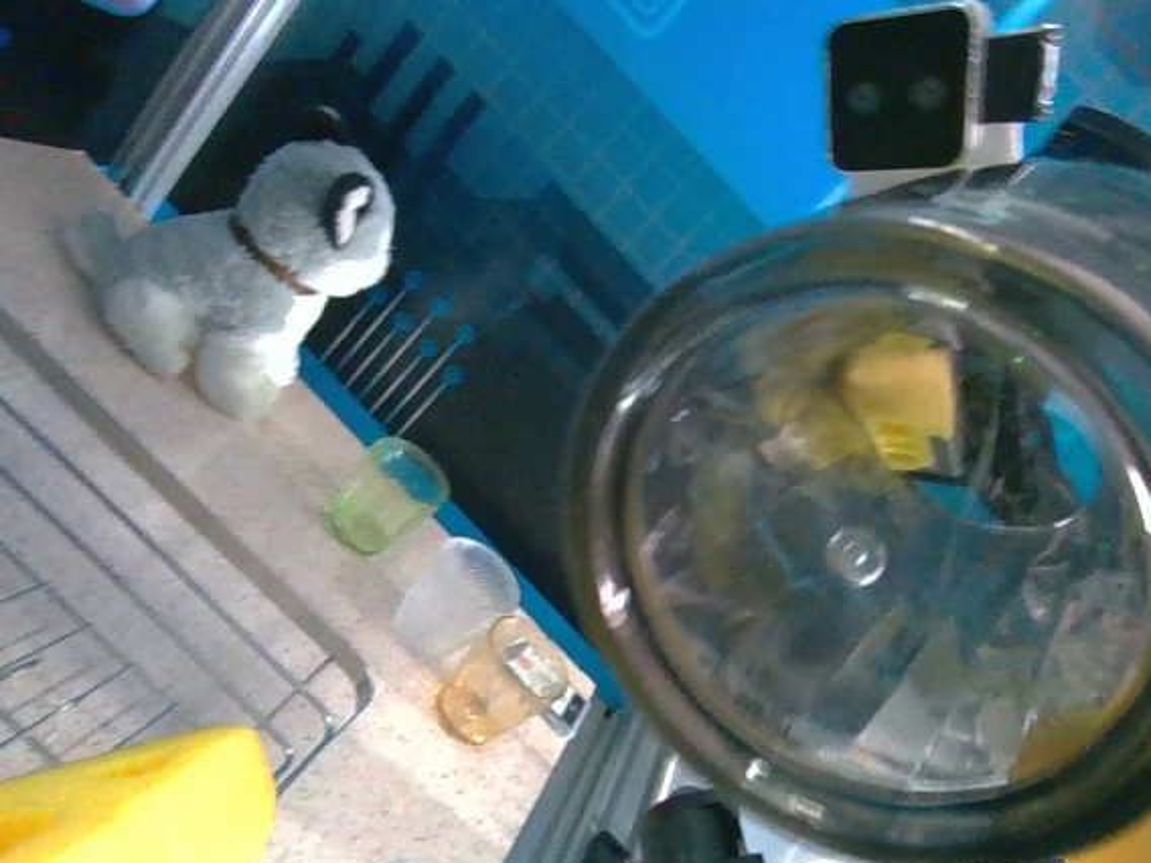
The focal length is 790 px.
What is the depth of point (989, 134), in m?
0.222
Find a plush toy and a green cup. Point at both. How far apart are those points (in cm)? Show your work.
Plush toy: pixel (246, 274), depth ≈ 58.4 cm
Green cup: pixel (386, 499), depth ≈ 62.3 cm
Gap across the image ≈ 19.2 cm
Depth gap = 62.3 − 58.4 = 3.9 cm
Total distance = √(gap across the image² + depth gap²) = √(19.2² + 3.9²) = 19.6 cm
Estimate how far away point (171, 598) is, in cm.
48.0
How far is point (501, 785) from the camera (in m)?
0.581
